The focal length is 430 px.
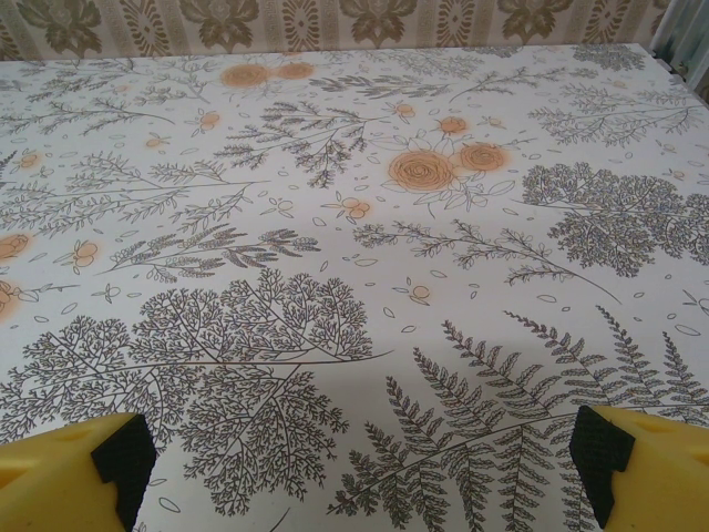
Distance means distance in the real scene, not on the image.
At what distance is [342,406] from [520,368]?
0.075 m

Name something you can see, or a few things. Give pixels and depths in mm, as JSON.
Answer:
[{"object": "table", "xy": [355, 222], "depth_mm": 238}]

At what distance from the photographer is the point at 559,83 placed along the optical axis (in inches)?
13.14

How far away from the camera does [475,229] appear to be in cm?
23.3

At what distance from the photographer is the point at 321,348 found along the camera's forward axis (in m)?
0.188

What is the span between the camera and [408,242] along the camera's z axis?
8.97 inches

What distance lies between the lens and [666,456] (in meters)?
0.067

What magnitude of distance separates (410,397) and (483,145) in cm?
18.1

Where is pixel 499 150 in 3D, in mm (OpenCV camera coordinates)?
(91, -75, 279)

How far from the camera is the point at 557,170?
0.265 m

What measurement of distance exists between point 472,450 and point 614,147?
22.5cm

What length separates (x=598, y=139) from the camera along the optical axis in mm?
285

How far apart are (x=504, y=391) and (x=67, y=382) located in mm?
181

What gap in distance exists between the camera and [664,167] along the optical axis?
265mm

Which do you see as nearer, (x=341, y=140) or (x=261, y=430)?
(x=261, y=430)

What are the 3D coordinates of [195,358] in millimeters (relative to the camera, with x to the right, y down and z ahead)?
(-70, 40, 185)

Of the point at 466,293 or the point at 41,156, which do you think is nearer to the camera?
the point at 466,293

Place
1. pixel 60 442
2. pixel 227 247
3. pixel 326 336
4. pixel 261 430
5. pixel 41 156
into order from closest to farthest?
pixel 60 442 < pixel 261 430 < pixel 326 336 < pixel 227 247 < pixel 41 156
